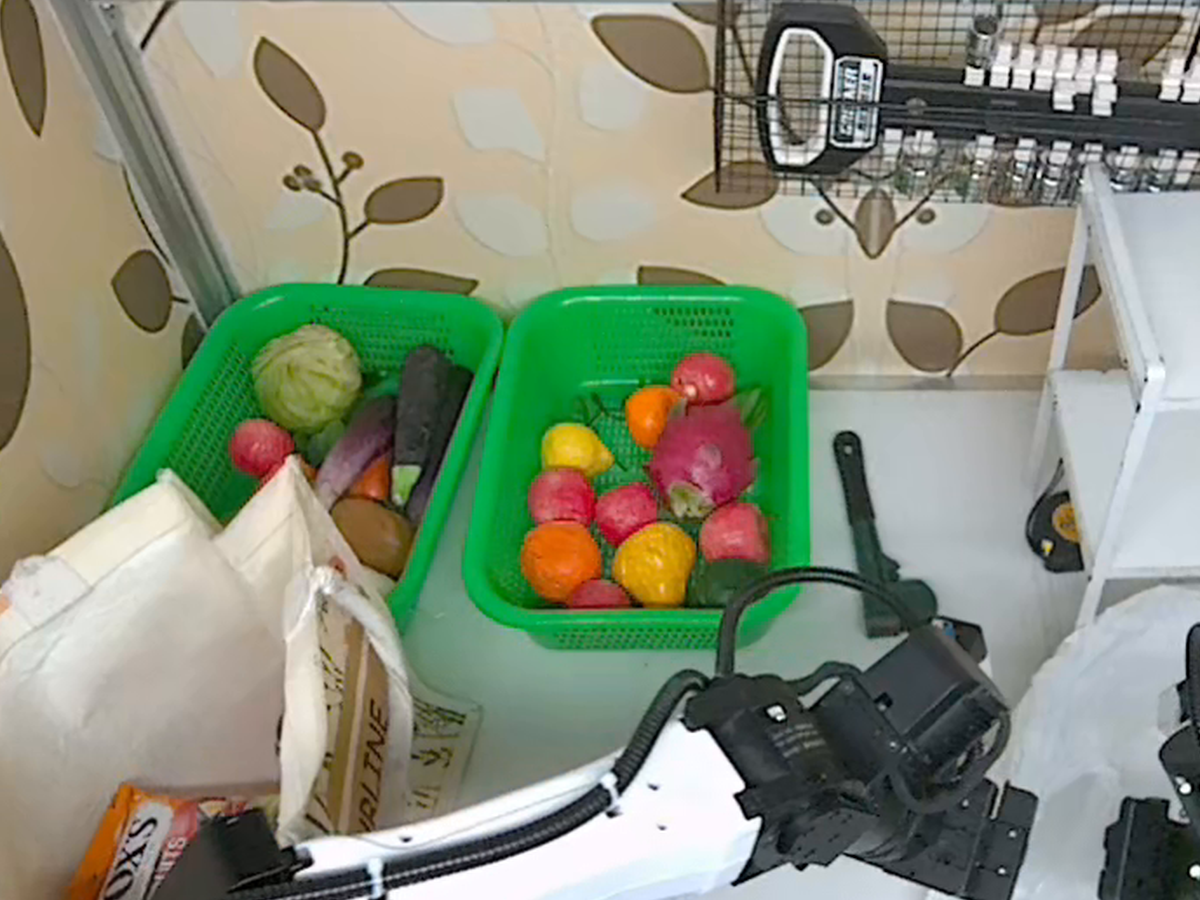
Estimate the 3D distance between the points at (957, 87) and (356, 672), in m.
0.55
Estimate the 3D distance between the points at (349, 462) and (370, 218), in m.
0.22
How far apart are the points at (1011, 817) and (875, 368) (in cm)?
62.4
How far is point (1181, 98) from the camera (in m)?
0.84
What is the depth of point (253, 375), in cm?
114.5
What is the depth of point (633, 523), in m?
1.06
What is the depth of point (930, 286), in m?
1.17
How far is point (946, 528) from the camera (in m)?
1.11
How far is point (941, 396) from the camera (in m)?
1.23
